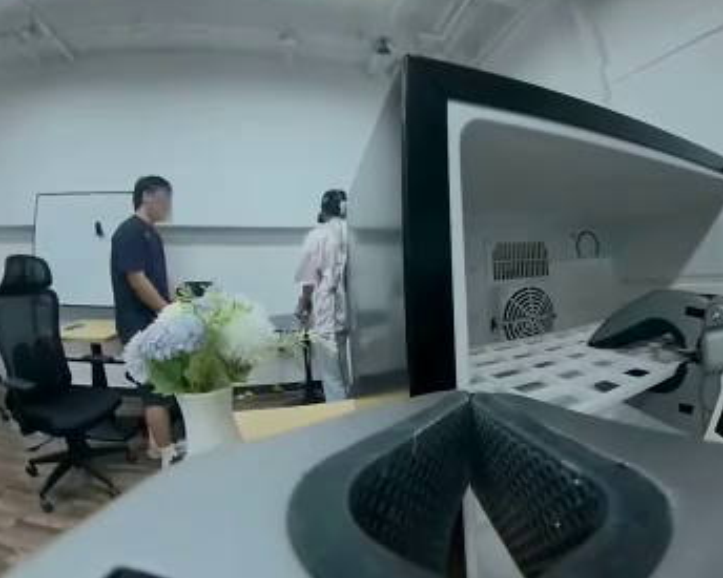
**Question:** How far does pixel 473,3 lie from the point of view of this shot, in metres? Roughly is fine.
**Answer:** 1.72

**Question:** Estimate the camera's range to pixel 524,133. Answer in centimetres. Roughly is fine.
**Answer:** 14

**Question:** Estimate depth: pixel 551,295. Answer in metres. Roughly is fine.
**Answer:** 0.36

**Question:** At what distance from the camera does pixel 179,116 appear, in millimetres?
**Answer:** 2556

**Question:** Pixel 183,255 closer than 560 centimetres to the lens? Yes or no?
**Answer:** yes

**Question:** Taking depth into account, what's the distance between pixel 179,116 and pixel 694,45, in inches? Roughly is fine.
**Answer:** 146

